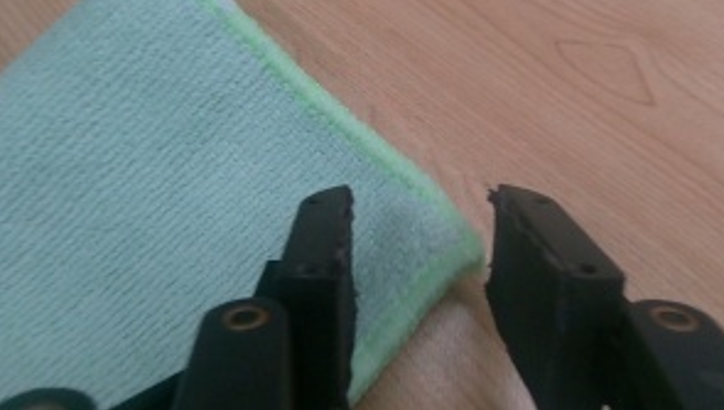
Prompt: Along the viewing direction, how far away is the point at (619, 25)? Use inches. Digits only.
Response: 5.9

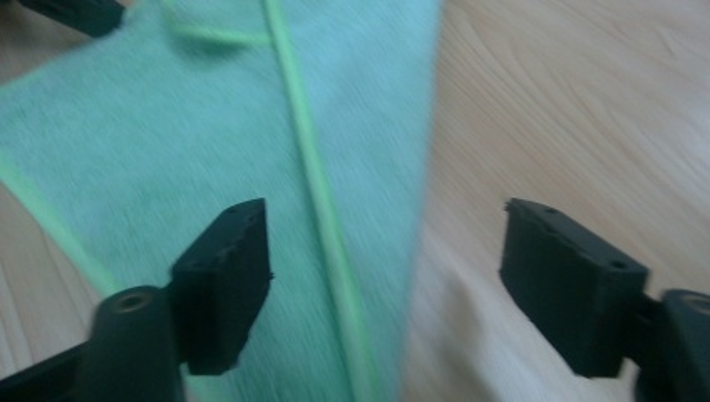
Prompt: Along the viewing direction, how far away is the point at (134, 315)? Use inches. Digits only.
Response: 2.4

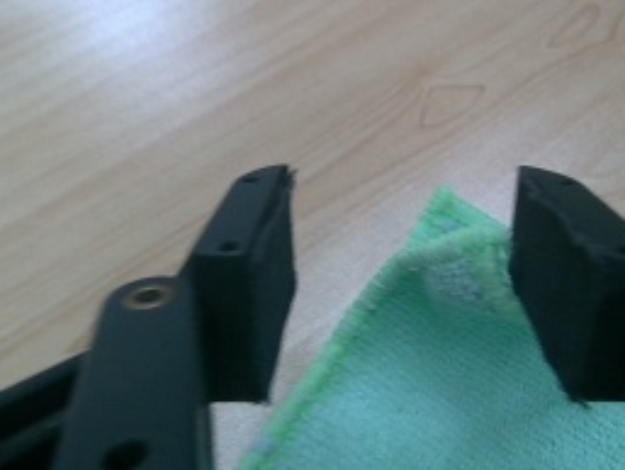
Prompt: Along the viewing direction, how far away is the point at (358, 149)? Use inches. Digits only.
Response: 6.9

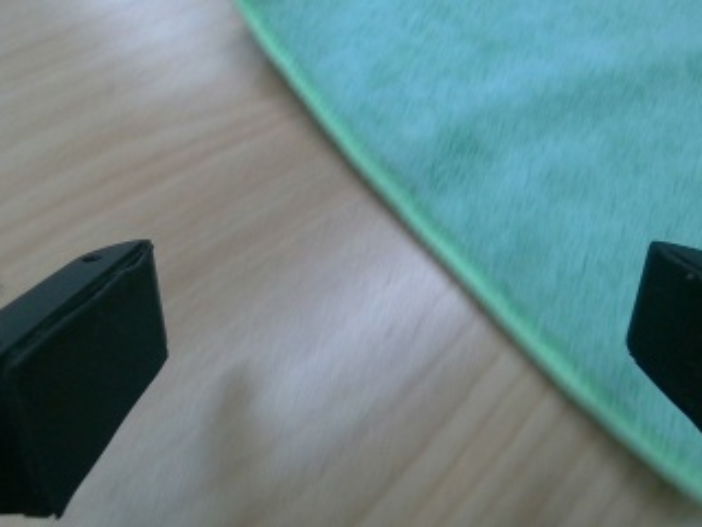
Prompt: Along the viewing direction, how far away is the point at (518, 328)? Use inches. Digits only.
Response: 5.2

